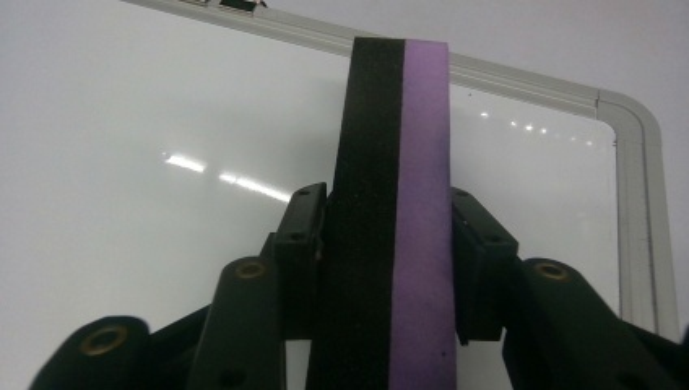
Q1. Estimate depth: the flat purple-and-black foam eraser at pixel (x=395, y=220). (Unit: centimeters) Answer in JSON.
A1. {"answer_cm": 8.3}

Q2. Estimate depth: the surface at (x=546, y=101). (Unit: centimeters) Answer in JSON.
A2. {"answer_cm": 16.0}

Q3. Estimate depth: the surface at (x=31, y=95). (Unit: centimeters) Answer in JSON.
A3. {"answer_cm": 15.5}

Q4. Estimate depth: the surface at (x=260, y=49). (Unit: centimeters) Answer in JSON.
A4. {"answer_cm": 16.9}

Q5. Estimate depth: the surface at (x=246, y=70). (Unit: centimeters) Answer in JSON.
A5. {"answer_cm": 16.3}

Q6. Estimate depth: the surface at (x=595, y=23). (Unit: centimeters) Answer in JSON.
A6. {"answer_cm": 19.5}

